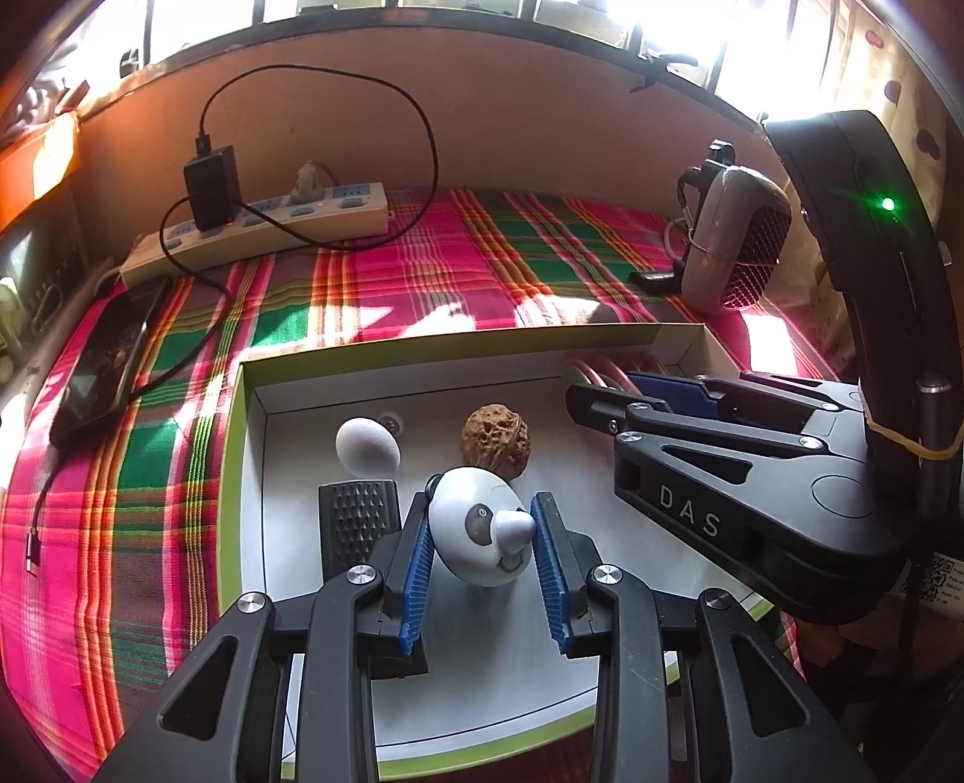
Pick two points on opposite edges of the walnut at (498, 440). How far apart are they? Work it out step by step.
Real size ≈ 2.7 cm
Endpoints: (463, 427), (530, 453)
Size in the image = sqrt((530 - 463)^2 + (453 - 427)^2) = 72 px
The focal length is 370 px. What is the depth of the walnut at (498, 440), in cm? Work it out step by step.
Depth = focal length * real size / size in the image = 370 * 2.7 / 72 = 13.9 cm
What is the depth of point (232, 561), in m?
0.089
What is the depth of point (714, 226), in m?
0.210
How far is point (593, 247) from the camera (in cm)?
31.1
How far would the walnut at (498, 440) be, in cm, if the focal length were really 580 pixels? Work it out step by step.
Depth = focal length * real size / size in the image = 580 * 2.7 / 72 = 21.8 cm
